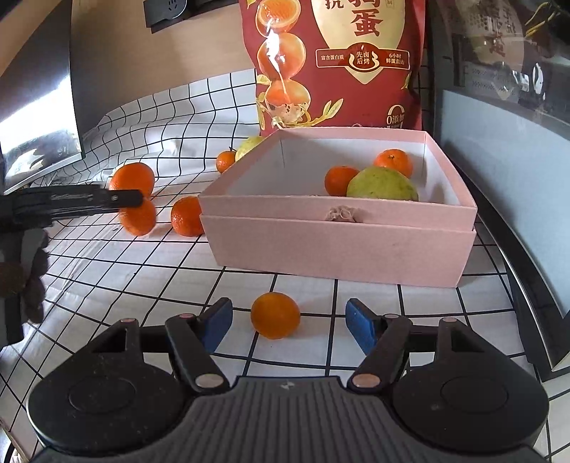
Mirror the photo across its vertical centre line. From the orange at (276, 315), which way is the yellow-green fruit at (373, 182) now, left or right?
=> Left
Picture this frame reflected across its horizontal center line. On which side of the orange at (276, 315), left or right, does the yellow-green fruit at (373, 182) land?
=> Right
